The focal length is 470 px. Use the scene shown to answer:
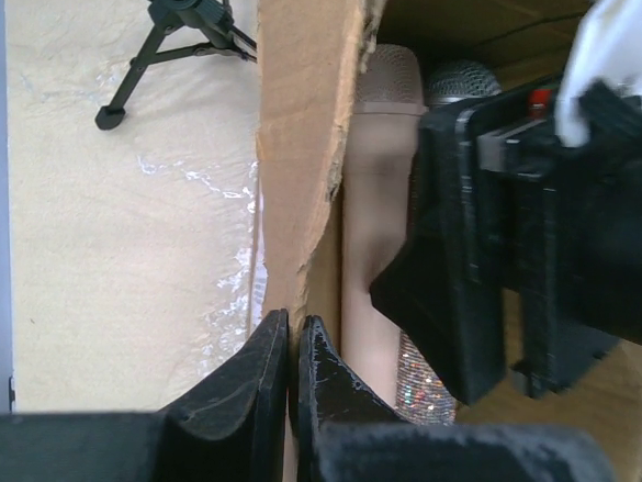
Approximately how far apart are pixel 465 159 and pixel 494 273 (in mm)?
40

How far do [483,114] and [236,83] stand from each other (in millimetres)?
236

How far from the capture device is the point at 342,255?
25.7 cm

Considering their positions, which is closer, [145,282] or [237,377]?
[237,377]

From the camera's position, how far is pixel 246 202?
0.328m

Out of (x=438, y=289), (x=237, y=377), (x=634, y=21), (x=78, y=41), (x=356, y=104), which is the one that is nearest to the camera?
(x=237, y=377)

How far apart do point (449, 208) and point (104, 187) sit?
283mm

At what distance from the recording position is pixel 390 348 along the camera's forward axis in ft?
0.842

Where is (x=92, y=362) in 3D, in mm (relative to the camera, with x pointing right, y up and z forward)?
(-169, -90, 348)

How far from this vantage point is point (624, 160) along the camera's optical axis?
12.3 cm

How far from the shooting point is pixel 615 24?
113 mm

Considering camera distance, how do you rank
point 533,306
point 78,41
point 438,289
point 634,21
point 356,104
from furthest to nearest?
point 78,41, point 356,104, point 438,289, point 533,306, point 634,21

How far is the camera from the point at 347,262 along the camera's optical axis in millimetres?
250

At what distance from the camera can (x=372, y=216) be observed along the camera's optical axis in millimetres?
246

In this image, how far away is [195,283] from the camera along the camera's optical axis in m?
0.335

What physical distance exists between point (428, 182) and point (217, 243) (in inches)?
8.40

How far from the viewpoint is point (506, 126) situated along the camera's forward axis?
12.8 centimetres

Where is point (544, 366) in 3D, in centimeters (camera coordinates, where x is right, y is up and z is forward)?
(7.0, -3.9, 14.6)

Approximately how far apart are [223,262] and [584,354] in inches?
9.36

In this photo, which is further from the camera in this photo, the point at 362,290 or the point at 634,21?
the point at 362,290

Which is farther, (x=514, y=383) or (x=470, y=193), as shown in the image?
(x=514, y=383)

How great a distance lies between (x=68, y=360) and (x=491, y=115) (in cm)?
34.5

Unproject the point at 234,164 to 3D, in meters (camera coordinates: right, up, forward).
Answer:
(-0.060, 0.053, 0.329)
